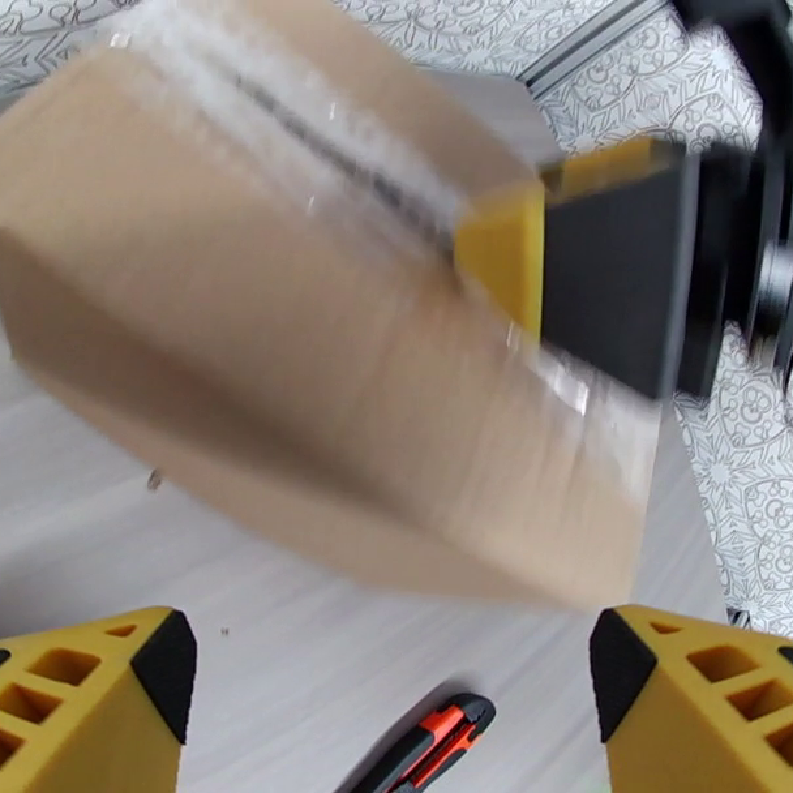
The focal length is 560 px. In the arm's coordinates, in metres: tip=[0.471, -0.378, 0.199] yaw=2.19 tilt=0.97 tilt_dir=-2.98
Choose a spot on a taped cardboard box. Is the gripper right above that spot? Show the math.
Taped cardboard box: pixel (265, 351)
Where the gripper would land: (182, 590)
Error right in the picture ≈ -0.021 m (as if seen from straight overhead; perspective puts the point's pixel right of the landing spot)
Error up in the picture ≈ 0.059 m
Picture right, in the arm's axes = (cos(yaw), sin(yaw)) = (cos(2.19), sin(2.19)) = (-0.580, 0.814)
Picture up, in the arm's axes = (-sin(yaw), cos(yaw)) = (-0.814, -0.580)
Move = error right × picture right + error up × picture up = -0.021 × (-0.580, 0.814) + 0.059 × (-0.814, -0.580) = (-0.036, -0.051) m
Goal = tip + move = (0.471, -0.378) + (-0.036, -0.051) = (0.435, -0.429) m
Distance to move = √((-0.036)² + (-0.051)²) = 0.062 m
Lined up (within 0.02 m)? 0.062 ≥ 0.02, so no
